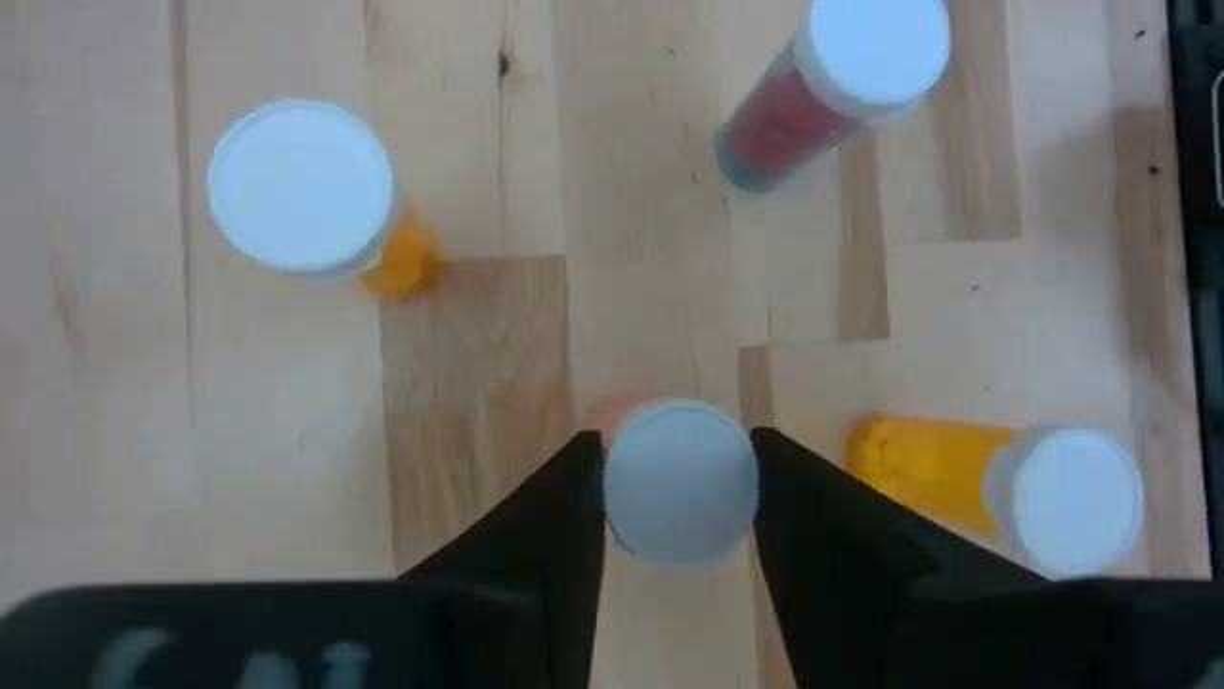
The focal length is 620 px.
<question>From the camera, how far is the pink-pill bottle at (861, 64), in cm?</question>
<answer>10.2 cm.</answer>
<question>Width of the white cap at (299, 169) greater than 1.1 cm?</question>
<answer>Yes.</answer>
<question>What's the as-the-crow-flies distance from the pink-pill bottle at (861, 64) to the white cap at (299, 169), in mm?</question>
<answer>90 mm.</answer>
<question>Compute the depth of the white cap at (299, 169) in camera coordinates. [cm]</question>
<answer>8.8 cm.</answer>
